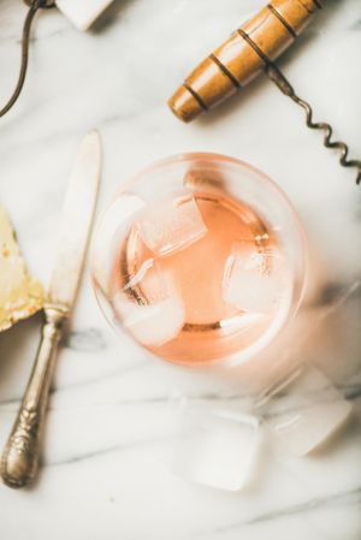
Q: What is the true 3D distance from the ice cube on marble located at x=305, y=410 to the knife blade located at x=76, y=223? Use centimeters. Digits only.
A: 14.9
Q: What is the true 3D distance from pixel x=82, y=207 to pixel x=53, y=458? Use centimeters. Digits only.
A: 13.1
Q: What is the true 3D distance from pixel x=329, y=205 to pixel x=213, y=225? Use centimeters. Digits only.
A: 6.2
